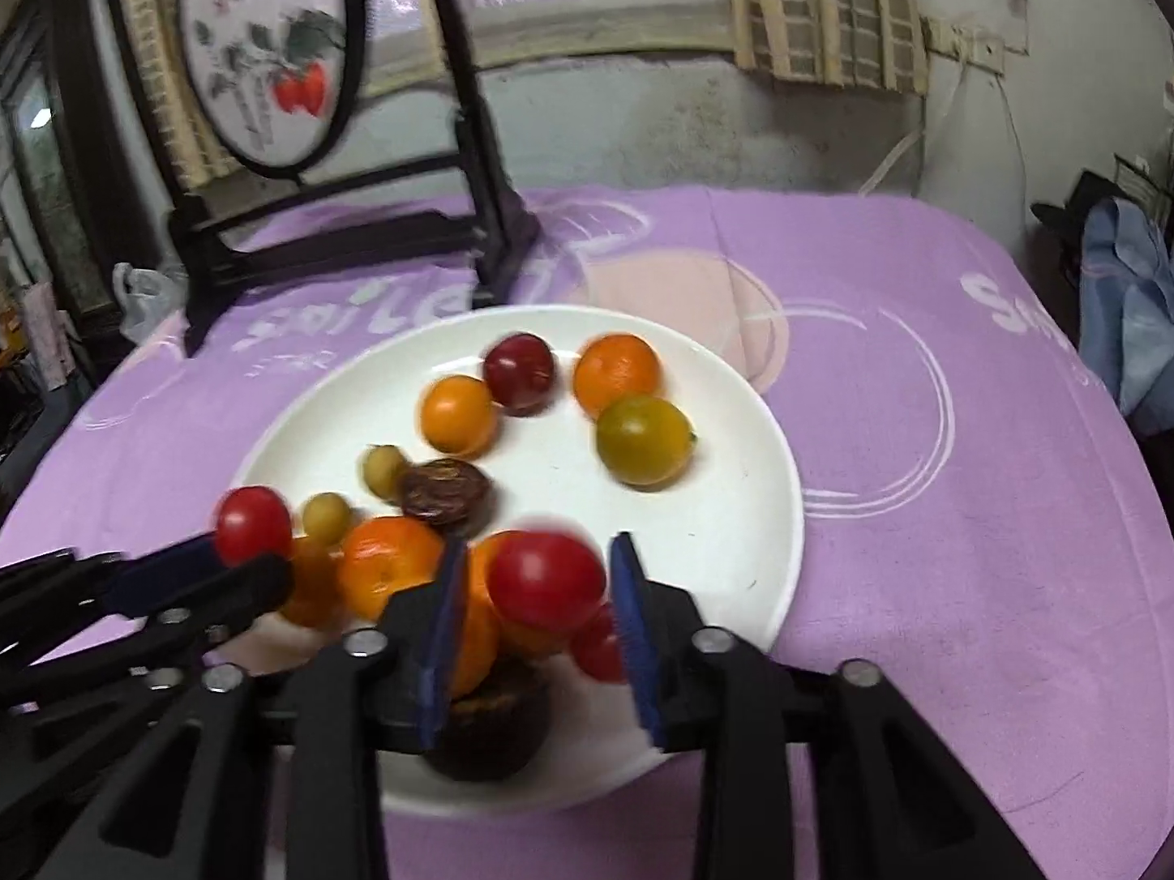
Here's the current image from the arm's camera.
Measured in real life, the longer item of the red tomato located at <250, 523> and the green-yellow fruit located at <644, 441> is the green-yellow fruit.
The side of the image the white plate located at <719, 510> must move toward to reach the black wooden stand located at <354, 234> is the left.
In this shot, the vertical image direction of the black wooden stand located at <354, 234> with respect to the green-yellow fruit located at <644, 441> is up.
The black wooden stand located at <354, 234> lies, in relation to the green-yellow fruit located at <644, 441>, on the left side of it in the image.
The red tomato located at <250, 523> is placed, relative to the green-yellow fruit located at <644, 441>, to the left in this shot.
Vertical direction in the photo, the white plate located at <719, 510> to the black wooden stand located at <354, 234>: up.
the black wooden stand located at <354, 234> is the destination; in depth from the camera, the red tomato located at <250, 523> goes farther
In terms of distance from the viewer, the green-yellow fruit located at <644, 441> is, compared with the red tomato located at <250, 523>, farther.
